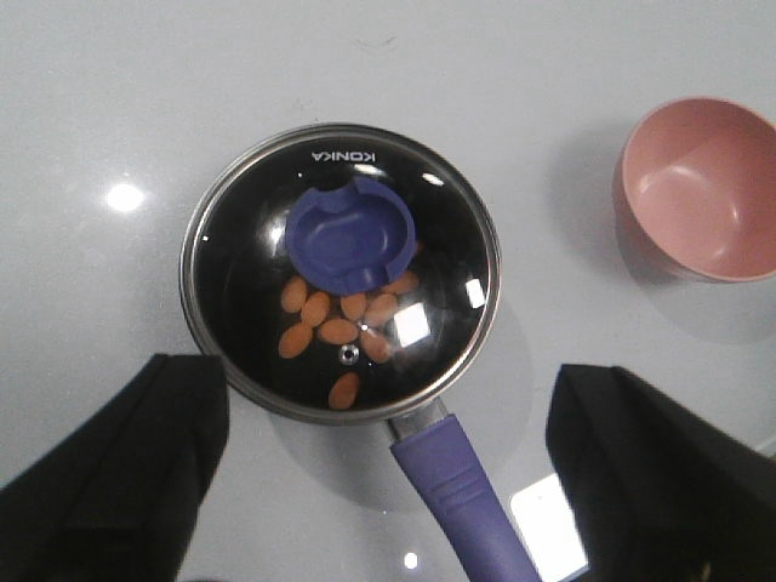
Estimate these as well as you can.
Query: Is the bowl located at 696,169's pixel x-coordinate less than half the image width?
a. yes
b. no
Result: b
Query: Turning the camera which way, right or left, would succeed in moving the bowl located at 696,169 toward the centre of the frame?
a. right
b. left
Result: a
